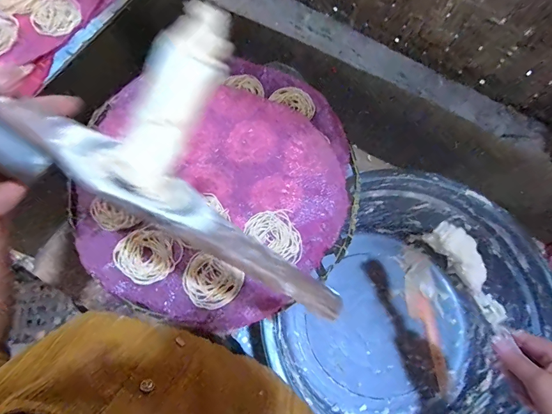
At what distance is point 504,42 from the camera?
24.94 inches

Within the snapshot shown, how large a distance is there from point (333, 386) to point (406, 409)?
12.5cm

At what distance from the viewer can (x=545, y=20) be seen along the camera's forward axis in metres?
0.573

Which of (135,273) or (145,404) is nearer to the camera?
(145,404)

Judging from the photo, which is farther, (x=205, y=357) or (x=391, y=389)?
(x=391, y=389)

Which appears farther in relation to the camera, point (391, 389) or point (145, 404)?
point (391, 389)

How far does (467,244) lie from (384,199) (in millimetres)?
192

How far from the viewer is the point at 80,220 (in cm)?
44.8

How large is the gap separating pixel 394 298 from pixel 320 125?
347 mm

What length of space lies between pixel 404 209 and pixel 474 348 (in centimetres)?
26.7

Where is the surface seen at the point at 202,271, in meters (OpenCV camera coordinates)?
(-0.089, 0.079, 0.431)

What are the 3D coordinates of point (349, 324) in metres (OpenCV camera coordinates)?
(0.133, 0.212, 0.638)

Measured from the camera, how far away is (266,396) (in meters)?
0.325

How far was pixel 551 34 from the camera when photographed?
0.582 metres

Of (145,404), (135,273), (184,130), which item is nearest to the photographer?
(184,130)

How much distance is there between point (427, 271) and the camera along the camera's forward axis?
2.213 ft

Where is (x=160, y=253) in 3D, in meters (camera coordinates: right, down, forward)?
(-0.144, 0.059, 0.439)

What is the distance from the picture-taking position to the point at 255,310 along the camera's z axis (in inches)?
16.36

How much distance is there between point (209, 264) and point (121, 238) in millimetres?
118

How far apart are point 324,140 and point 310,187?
8.1 centimetres

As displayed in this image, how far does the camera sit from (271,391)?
33.6cm

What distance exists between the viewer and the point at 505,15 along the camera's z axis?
59.8 centimetres

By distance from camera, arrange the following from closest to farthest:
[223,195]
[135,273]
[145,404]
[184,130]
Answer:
[184,130], [145,404], [135,273], [223,195]
